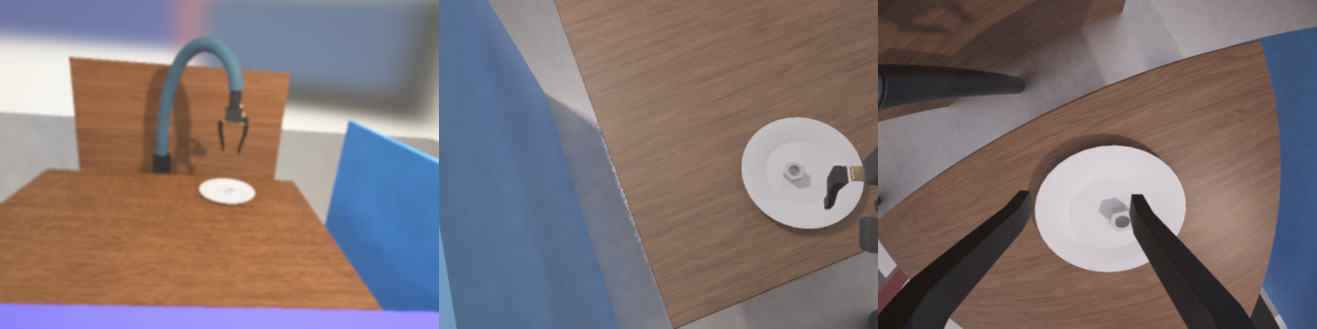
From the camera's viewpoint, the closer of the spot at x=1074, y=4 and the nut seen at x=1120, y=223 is the nut seen at x=1120, y=223.
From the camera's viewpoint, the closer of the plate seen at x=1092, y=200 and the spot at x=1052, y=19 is the plate seen at x=1092, y=200.
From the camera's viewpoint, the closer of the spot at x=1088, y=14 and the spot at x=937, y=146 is the spot at x=1088, y=14.
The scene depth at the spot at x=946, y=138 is 1014 mm.
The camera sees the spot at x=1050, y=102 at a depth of 958 mm.
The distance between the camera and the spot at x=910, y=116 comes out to 956 mm.
